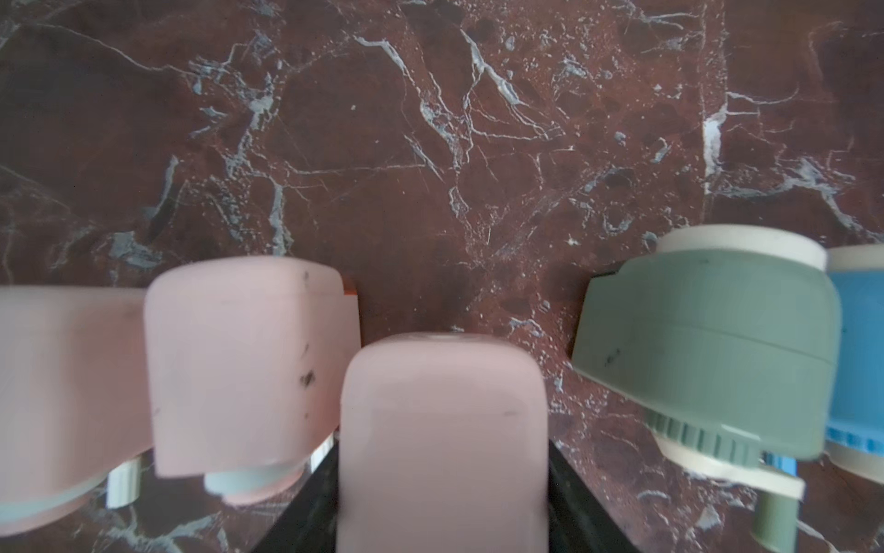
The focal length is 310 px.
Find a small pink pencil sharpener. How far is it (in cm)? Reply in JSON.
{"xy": [253, 323], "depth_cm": 10.0}
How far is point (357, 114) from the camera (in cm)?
18.7
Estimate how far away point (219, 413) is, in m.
0.098
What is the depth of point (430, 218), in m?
0.182
